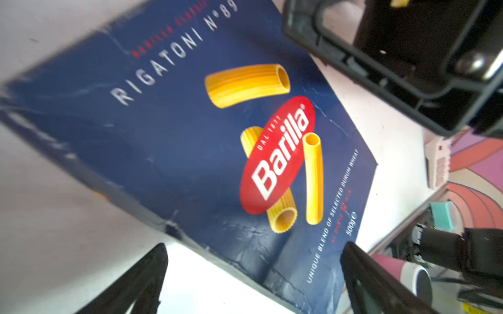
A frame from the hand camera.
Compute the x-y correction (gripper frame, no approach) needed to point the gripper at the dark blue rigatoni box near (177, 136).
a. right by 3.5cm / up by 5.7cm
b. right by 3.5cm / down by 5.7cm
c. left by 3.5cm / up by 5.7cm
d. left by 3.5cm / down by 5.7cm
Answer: c. left by 3.5cm / up by 5.7cm
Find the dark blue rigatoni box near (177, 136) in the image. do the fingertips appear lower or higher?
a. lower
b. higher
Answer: a. lower
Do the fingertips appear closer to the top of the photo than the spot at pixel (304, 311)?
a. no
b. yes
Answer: b. yes
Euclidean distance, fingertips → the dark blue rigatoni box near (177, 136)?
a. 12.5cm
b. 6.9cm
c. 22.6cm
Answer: b. 6.9cm
